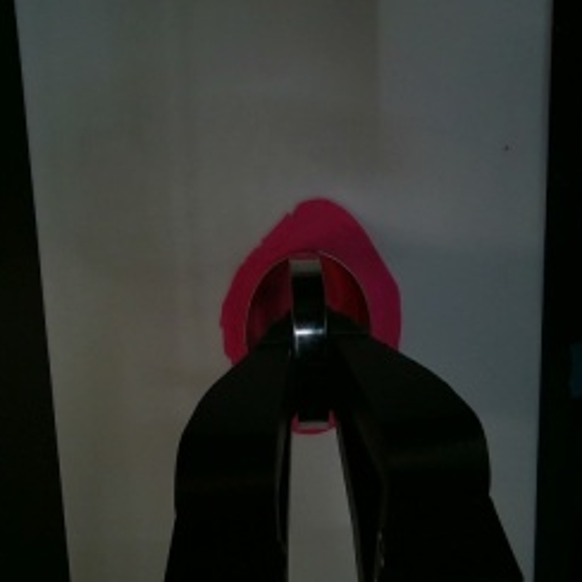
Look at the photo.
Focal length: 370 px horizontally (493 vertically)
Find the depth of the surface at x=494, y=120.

roughly 18.8 cm

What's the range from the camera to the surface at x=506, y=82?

roughly 18.6 cm

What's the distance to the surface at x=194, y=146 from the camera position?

roughly 18.3 cm

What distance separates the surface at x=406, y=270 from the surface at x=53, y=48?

roughly 19.2 cm

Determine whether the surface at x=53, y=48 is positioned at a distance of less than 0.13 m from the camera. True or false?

false

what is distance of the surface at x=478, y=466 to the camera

roughly 7.1 cm

